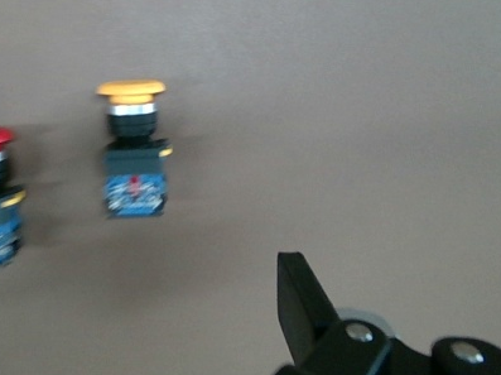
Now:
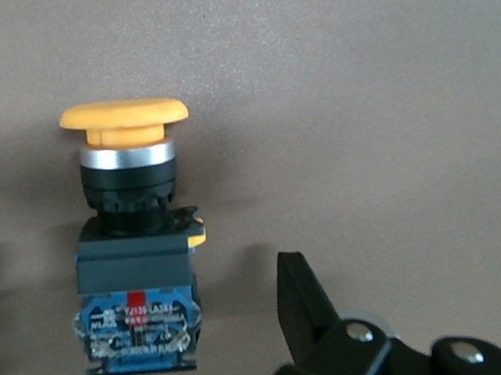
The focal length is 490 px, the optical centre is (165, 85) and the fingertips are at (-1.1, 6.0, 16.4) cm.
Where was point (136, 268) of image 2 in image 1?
[135, 165]
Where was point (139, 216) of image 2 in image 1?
[136, 138]
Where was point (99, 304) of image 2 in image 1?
[114, 181]
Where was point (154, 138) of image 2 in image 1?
[145, 100]
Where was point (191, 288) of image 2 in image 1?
[162, 176]
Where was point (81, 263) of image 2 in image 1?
[107, 161]
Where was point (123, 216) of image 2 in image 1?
[129, 138]
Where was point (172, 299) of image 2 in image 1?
[152, 181]
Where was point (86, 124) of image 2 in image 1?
[111, 92]
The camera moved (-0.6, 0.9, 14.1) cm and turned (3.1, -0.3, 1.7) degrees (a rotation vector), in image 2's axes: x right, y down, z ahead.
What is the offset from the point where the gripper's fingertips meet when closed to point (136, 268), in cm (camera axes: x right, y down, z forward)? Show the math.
Same point in image 1: (135, 165)
Lens distortion: small
Without the rotation = (135, 165) rotated by (-3.1, 0.3, -1.7) degrees = (140, 193)
Disparity in y = 193 - 268 = -75 px
Pixels from centre = 193 - 85 = 108 px
Depth = (focal length * move down - pixels from centre * move ahead) / disparity = (490 * 0.9 - 108 * 14.1) / (-75) = (441 - 1522.8) / (-75) = -1081.8 / (-75) = 14.4 cm
Right of the camera = (x - centre x) * depth / focal length = (136 - 165) * 14.4 / 490 = -0.9 cm
Down from the camera = (y - centre y) * depth / focal length = (268 - 85) * 14.4 / 490 = 5.4 cm
From the fingertips = (right, down, depth) - fingertips = (-0.9, 5.4, 14.4) - (-1.1, 6.0, 16.4) = (0.2, -0.6, -2.0) cm
Would the fingertips close on that exact spot? yes
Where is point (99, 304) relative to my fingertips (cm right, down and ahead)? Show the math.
Same point in image 1: (114, 181)
Lens distortion: small
Without the rotation = (114, 181) rotated by (-3.1, 0.3, -1.7) degrees = (119, 210)
Disparity in y = 210 - 304 = -94 px
Pixels from centre = 210 - 85 = 125 px
Depth = (focal length * move down - pixels from centre * move ahead) / disparity = (490 * 0.9 - 125 * 14.1) / (-94) = (441 - 1762.5) / (-94) = -1321.5 / (-94) = 14.1 cm
Right of the camera = (x - centre x) * depth / focal length = (99 - 165) * 14.1 / 490 = -1.9 cm
Down from the camera = (y - centre y) * depth / focal length = (304 - 85) * 14.1 / 490 = 6.3 cm
From the fingertips = (right, down, depth) - fingertips = (-1.9, 6.3, 14.1) - (-1.1, 6.0, 16.4) = (-0.8, 0.3, -2.3) cm
Would the fingertips close on that exact spot? yes
